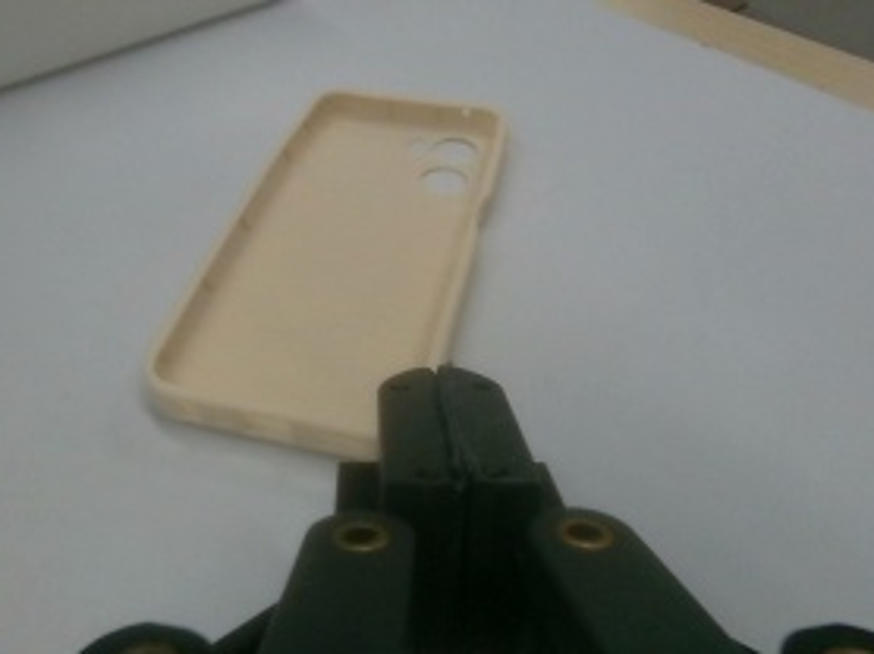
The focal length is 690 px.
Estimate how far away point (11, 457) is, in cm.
18.5
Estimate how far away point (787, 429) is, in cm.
18.9
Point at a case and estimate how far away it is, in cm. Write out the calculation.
Position in the image: (337, 284)
Endpoints: (223, 234), (459, 299)
Apparent size = √((459 − 223)² + (299 − 234)²) = 245 px
True size ≈ 8.5 cm
Distance = focal length × true size ÷ apparent size = 690 × 8.5 ÷ 245 = 23.9 cm
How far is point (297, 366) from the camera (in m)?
0.20
